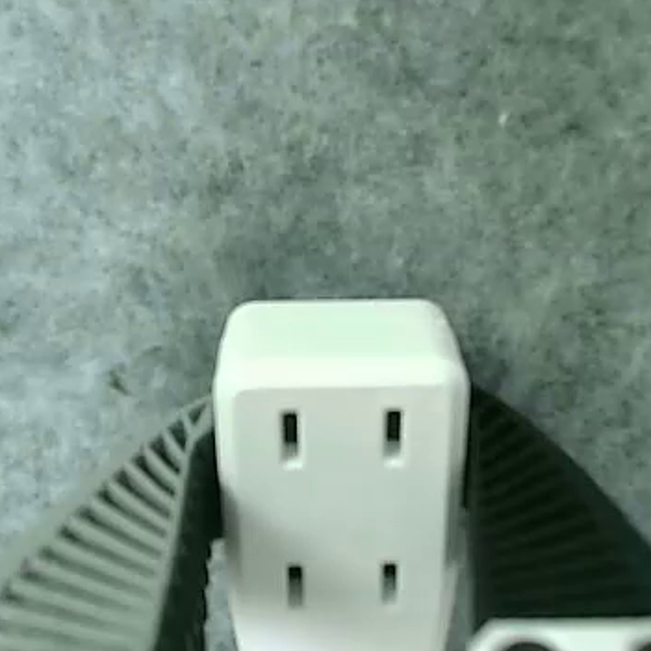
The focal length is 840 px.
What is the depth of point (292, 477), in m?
0.10
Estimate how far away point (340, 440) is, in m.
0.10
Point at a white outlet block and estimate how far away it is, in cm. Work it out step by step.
Position in the image: (340, 394)
Edges: (223, 495), (459, 495)
Size in the image = 459 - 223 = 236 px
True size: about 2.9 cm
Distance from the camera = focal length * true size / size in the image = 840 * 2.9 / 236 = 10.3 cm
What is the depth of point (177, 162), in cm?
11.6
